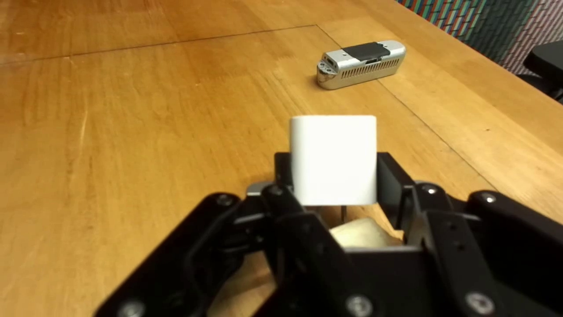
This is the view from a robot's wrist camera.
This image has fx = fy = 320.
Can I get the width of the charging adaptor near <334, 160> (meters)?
0.040 m.

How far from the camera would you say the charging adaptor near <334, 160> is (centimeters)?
15.0 cm.

